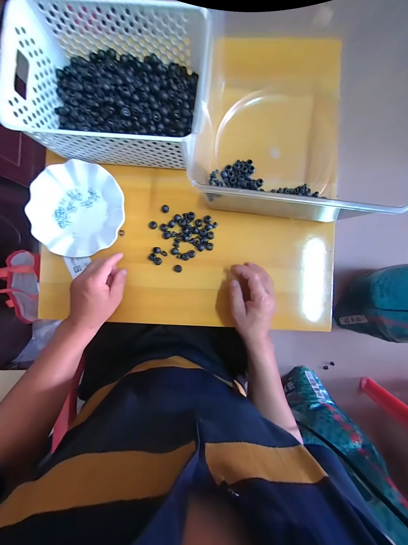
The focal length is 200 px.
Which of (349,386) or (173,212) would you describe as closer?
(173,212)

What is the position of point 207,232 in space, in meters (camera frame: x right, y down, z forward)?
(0.005, -0.080, 0.392)

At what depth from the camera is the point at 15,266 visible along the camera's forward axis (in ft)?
2.259

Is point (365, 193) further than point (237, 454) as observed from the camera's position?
Yes

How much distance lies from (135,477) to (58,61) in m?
0.640

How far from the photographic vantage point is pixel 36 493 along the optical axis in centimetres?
16.7

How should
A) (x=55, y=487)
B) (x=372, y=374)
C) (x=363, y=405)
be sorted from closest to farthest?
(x=55, y=487) < (x=372, y=374) < (x=363, y=405)

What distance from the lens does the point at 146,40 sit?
337 mm

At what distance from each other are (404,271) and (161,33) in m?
0.821

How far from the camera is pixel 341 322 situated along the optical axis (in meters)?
0.883

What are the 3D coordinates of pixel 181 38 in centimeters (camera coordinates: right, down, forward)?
(-4.0, -39.3, 32.9)

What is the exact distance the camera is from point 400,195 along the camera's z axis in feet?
0.881

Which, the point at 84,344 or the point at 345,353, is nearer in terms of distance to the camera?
the point at 84,344

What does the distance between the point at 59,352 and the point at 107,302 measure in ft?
0.326

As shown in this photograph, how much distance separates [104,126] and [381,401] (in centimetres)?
129.0

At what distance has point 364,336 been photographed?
0.904 m

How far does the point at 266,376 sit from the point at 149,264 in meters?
0.307

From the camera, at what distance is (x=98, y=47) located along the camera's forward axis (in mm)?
353

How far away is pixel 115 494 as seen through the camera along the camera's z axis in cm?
16.2

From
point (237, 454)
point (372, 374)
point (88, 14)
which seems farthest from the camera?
point (372, 374)

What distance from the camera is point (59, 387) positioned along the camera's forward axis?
0.994ft

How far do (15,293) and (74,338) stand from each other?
0.570 metres

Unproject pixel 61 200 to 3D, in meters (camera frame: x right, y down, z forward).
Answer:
(-0.292, -0.148, 0.401)
